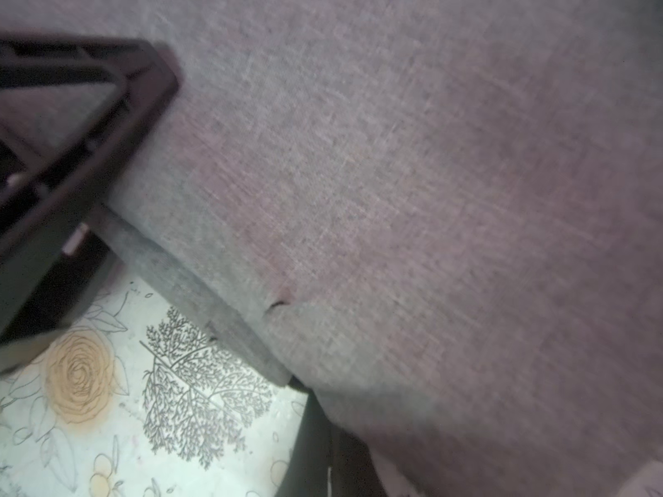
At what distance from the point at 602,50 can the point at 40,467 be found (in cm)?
24.6

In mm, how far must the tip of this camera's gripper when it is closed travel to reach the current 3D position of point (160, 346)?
75

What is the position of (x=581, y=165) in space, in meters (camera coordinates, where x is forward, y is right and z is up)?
(0.072, 0.064, 0.020)

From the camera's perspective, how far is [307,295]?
83mm

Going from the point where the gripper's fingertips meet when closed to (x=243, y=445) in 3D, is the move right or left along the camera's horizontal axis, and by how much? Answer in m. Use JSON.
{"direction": "left", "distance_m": 0.033}

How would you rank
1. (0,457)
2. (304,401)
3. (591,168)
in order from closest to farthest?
(591,168)
(304,401)
(0,457)

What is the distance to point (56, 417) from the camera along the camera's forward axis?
122mm

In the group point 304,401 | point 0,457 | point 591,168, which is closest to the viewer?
point 591,168

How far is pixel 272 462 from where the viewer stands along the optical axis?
0.102 meters

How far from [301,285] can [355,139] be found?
0.137 ft

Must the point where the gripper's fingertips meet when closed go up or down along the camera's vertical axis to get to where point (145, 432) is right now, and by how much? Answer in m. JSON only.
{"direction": "down", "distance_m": 0.020}

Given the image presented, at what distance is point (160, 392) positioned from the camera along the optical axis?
4.46 inches

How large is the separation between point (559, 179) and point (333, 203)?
58 millimetres

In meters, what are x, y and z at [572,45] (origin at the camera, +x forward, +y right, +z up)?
(0.073, 0.063, 0.050)

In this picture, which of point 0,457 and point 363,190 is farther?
point 0,457

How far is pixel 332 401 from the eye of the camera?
0.079m

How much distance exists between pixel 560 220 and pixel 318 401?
0.257ft

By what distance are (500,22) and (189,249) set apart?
107mm

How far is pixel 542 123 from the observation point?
0.240ft

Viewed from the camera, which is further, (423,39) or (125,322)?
(125,322)

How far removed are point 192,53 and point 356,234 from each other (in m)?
0.073

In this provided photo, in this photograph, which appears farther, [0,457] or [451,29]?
[0,457]

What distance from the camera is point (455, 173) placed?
7.4cm

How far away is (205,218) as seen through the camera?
0.082 metres

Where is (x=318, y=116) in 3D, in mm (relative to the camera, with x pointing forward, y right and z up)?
(78, -4, 35)

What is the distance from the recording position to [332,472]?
0.229 feet

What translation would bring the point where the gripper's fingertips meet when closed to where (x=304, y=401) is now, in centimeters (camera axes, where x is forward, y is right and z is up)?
(0.6, -0.9, -0.2)
